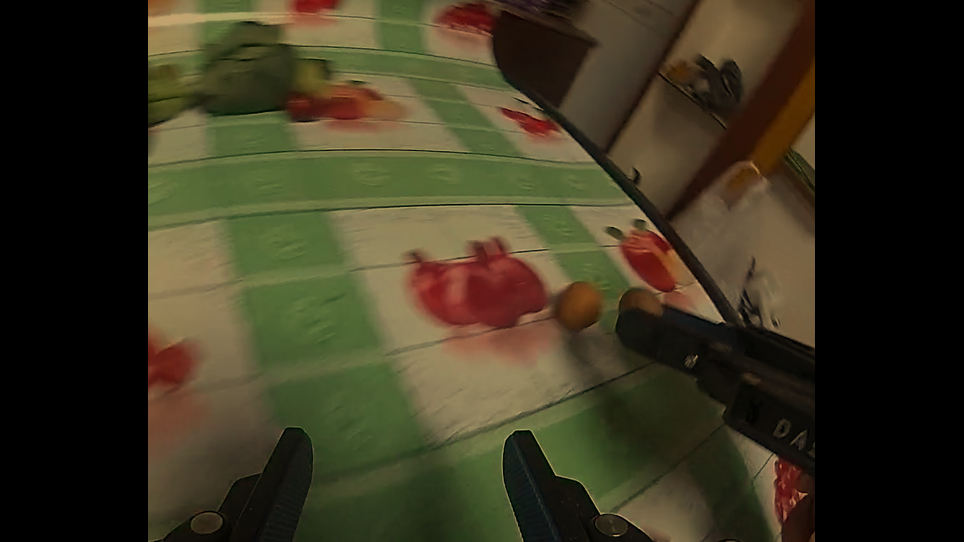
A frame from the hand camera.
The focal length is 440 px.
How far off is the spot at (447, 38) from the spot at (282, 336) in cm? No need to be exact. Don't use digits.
forty-six centimetres
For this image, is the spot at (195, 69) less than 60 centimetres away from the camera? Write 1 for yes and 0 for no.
1
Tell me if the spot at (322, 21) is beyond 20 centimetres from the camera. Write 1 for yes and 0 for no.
1
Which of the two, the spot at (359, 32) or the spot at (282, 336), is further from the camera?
the spot at (359, 32)
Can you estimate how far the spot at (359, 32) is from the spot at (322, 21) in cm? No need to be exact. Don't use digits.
four centimetres
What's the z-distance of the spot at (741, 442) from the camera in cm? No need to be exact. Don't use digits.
twenty-five centimetres
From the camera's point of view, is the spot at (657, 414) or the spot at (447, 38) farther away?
the spot at (447, 38)
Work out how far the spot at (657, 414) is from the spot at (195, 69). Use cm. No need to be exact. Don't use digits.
forty-five centimetres
